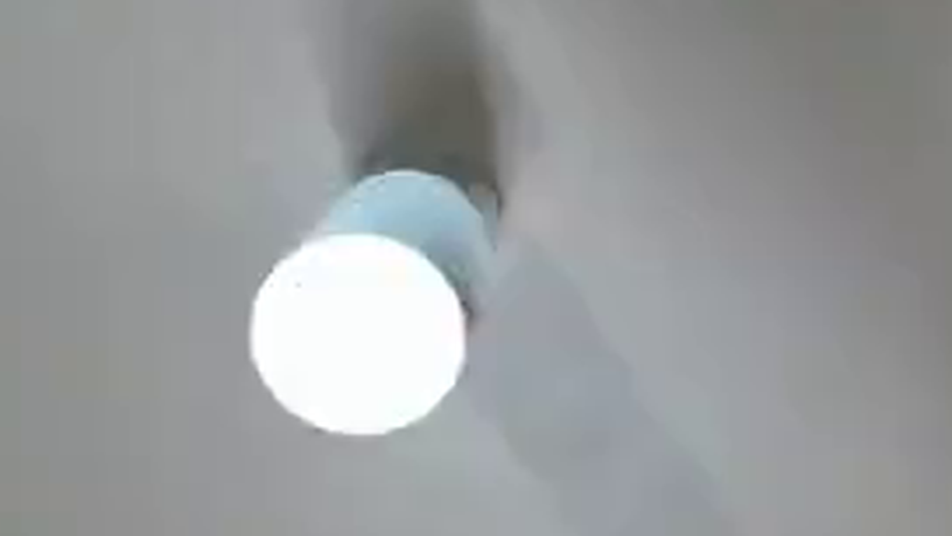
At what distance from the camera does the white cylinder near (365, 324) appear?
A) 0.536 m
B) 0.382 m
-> B)
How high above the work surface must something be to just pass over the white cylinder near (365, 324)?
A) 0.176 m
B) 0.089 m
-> A)
